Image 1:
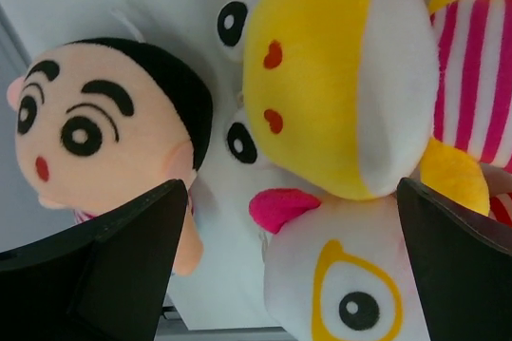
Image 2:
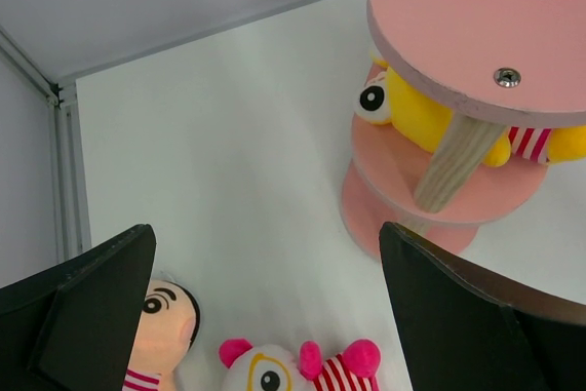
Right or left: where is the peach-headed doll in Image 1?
left
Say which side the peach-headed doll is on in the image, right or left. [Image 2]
left
